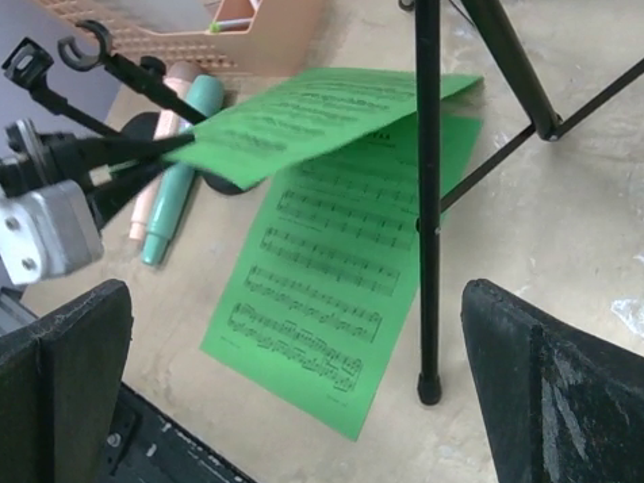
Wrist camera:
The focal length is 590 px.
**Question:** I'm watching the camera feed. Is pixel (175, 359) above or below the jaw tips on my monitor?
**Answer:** below

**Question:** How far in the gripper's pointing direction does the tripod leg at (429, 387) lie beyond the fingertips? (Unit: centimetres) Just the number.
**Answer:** 10.2

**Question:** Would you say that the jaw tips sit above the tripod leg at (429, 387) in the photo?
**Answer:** yes

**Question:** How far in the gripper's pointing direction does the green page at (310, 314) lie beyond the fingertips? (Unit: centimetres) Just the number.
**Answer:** 20.0

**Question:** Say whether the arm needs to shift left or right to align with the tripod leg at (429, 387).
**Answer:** right

